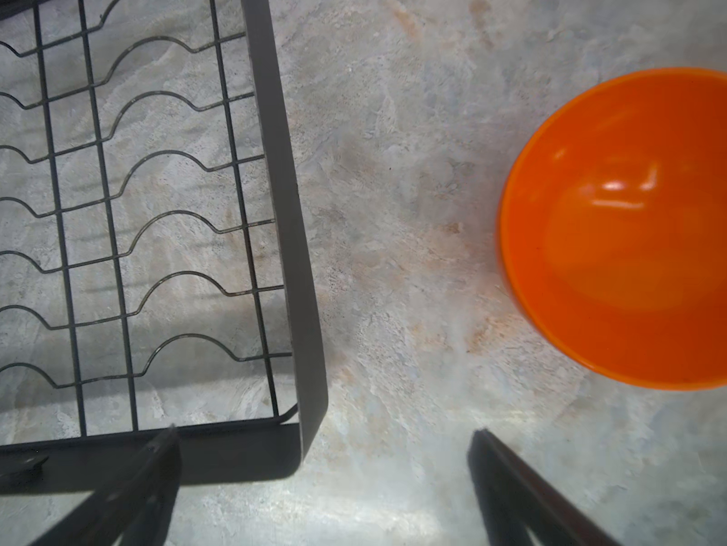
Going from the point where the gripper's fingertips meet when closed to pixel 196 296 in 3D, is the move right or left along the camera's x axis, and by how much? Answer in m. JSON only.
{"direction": "left", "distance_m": 0.098}

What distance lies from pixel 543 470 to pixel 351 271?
149 mm

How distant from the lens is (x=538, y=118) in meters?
0.19

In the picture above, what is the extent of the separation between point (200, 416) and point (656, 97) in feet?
0.90

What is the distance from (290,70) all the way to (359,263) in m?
0.13

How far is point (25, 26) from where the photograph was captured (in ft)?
0.65

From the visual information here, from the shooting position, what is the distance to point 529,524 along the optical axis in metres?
0.07

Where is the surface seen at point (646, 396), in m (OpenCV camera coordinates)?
(0.148, 0.061, 0.183)

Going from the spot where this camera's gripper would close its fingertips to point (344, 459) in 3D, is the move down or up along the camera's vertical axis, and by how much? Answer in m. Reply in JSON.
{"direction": "down", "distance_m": 0.057}

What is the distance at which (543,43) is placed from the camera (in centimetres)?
19.1

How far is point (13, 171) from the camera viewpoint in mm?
196

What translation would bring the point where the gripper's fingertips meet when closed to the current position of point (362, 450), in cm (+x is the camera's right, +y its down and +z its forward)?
(1.2, 5.1, 9.4)

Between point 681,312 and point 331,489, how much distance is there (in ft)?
0.64

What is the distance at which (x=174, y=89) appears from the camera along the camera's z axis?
0.630 ft

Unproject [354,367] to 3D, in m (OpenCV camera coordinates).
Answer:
(-0.007, 0.055, 0.189)

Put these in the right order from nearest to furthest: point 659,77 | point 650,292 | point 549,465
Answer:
point 659,77 → point 650,292 → point 549,465

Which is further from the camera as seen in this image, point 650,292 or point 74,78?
point 74,78

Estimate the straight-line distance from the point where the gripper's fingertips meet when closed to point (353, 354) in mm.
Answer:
96

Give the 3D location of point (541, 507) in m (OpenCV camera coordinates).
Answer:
(0.038, 0.047, 0.071)

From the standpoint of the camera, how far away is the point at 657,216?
155mm

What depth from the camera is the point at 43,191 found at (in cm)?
19.5

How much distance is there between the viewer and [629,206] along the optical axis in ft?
0.51

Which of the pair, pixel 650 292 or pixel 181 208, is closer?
pixel 650 292

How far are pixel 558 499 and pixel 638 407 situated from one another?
0.15 m

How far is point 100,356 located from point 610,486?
320mm

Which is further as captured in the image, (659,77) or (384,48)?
(384,48)

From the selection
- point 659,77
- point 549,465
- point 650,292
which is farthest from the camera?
point 549,465
